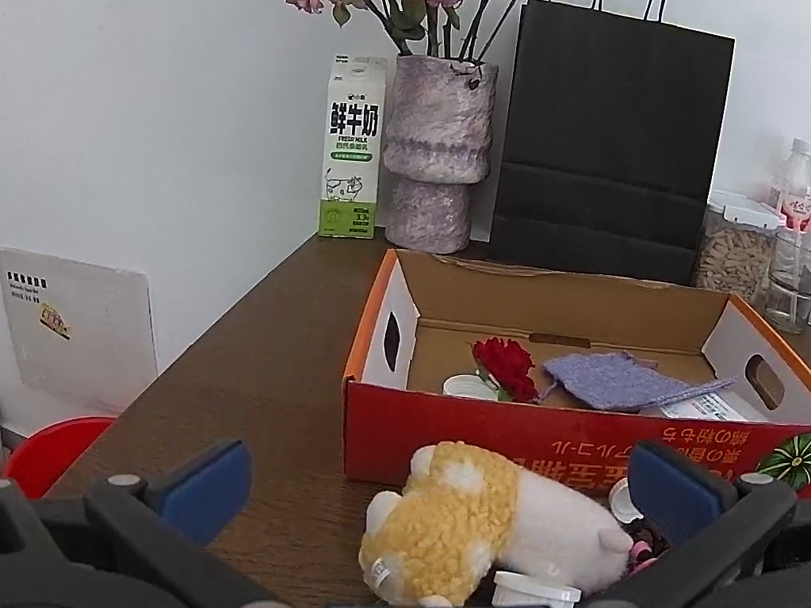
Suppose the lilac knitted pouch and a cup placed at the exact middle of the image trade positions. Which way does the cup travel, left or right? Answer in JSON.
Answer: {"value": "right"}
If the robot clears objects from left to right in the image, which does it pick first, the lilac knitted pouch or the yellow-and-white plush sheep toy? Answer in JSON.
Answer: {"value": "the yellow-and-white plush sheep toy"}
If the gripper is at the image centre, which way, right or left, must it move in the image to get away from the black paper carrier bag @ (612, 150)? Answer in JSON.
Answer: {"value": "left"}
